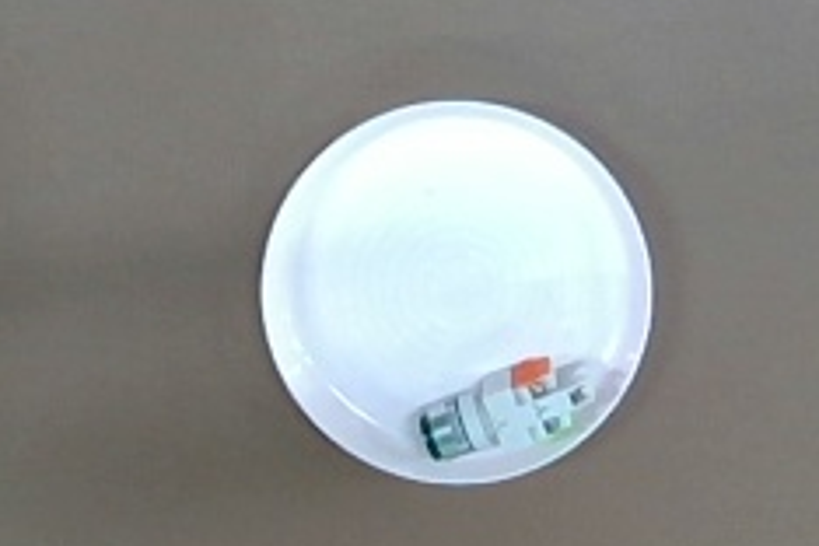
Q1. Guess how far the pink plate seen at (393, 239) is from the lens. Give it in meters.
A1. Approximately 0.653 m.

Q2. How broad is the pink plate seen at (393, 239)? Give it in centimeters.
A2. Approximately 18.6 cm.

